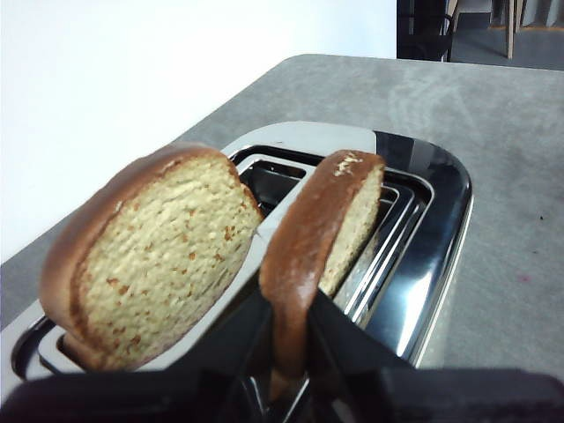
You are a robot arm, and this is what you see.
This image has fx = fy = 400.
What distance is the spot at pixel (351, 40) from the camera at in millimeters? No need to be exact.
1135 mm

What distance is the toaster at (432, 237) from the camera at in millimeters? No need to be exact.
174 mm

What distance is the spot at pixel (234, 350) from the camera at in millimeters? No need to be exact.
86 mm

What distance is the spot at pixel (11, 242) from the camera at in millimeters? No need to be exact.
500 mm

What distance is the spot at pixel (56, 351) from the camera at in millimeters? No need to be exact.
159 mm

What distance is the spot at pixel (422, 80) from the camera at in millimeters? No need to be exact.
693 mm

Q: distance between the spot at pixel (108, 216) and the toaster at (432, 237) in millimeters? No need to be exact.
133 mm

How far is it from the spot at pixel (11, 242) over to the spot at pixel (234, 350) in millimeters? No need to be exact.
532 mm

